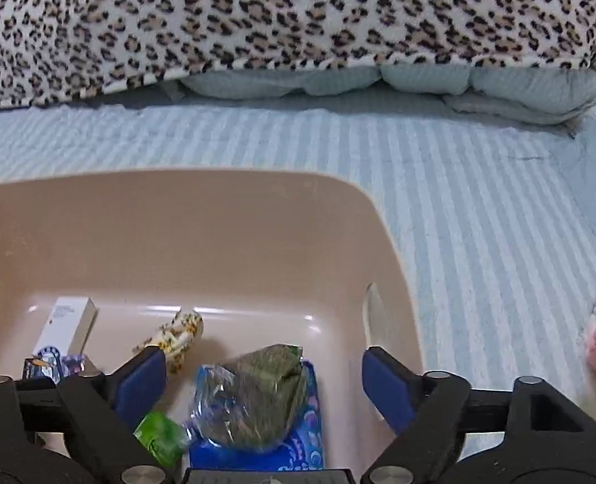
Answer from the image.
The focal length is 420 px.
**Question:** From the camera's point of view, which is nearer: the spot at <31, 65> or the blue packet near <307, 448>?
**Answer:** Of the spot at <31, 65> and the blue packet near <307, 448>, nearest the camera position is the blue packet near <307, 448>.

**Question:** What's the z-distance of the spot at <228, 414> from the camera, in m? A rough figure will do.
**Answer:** The range from the camera to the spot at <228, 414> is 0.20 m.

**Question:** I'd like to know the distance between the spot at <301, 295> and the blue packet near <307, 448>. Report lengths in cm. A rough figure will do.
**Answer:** The spot at <301, 295> and the blue packet near <307, 448> are 13 cm apart.

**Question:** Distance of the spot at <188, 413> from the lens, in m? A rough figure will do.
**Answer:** Looking through the camera, the spot at <188, 413> is about 0.25 m away.

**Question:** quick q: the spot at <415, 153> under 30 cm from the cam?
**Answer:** no

